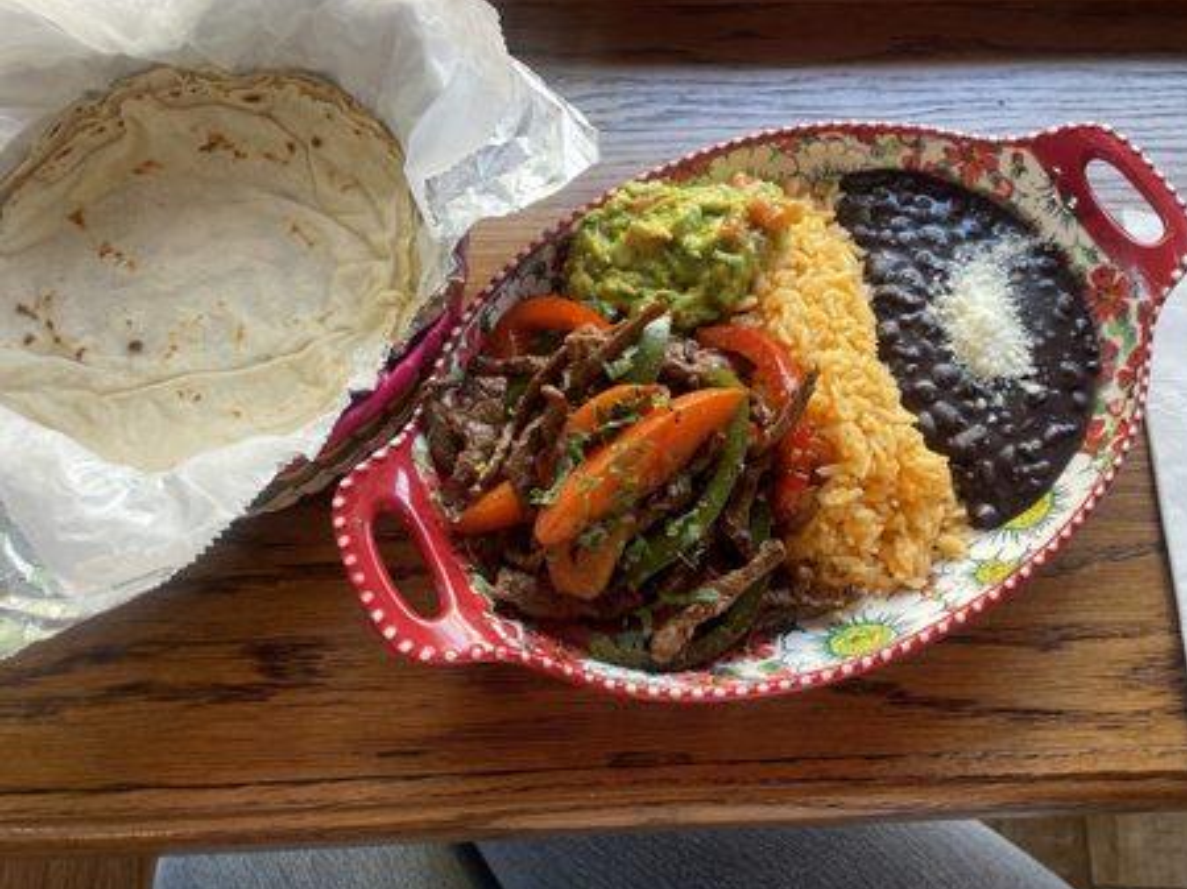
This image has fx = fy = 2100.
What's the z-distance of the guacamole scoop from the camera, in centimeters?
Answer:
72.7 centimetres
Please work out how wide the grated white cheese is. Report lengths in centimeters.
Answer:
2.7 centimetres
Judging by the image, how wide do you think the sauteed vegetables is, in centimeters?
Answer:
10.7 centimetres
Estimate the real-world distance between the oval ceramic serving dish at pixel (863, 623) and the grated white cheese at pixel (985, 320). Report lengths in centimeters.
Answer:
11.9 centimetres
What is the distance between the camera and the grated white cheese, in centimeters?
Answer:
72.8 centimetres
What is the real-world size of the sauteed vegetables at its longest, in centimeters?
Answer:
15.0 centimetres
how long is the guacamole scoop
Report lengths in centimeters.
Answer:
8.2 centimetres
